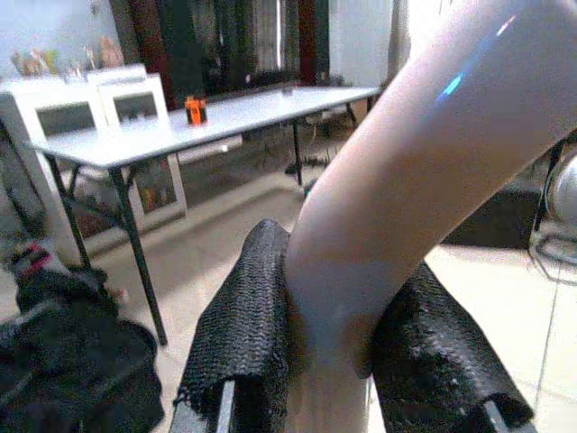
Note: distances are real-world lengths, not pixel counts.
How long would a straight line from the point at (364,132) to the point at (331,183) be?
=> approx. 10 mm
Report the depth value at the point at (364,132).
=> approx. 62 mm
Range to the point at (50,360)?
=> approx. 901 mm
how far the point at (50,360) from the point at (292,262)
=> approx. 1076 mm
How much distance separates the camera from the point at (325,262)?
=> approx. 63 mm
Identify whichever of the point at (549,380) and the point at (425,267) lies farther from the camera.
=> the point at (549,380)
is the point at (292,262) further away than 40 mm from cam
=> yes
